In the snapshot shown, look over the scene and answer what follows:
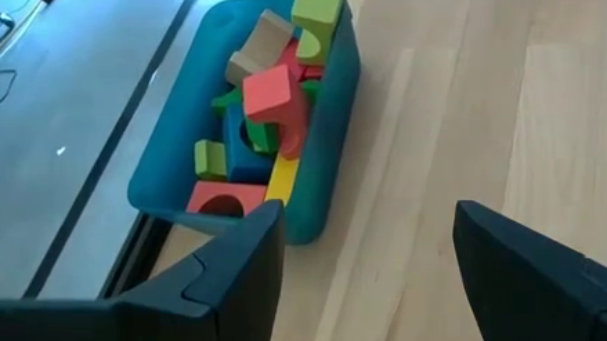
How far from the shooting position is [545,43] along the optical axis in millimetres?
307

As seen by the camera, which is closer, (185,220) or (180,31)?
(185,220)

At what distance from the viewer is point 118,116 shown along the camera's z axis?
1905mm

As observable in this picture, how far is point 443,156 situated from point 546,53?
0.106m

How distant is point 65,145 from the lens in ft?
6.432

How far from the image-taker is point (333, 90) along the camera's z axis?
0.306m

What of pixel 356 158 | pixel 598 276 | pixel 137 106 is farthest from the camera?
pixel 137 106

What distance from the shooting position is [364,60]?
1.201 ft

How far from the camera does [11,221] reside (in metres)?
1.868

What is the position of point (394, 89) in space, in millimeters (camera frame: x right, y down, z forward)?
(71, -63, 341)

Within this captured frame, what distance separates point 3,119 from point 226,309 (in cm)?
266.9

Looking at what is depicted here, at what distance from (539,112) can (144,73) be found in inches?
76.11

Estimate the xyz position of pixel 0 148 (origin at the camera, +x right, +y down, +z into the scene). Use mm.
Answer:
(-1434, -107, 2147)

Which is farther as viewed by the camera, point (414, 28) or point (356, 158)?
point (414, 28)

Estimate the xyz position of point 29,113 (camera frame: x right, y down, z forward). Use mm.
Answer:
(-1329, -277, 2191)

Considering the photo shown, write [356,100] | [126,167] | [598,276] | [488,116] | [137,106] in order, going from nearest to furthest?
1. [598,276]
2. [488,116]
3. [356,100]
4. [126,167]
5. [137,106]

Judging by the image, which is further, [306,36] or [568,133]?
[306,36]

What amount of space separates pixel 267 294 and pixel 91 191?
1.862 m

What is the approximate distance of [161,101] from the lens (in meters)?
1.841

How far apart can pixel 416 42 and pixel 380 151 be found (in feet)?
0.333

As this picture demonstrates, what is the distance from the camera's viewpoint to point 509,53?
315 mm

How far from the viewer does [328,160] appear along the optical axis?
0.308 m

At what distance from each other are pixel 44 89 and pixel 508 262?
2.572 meters
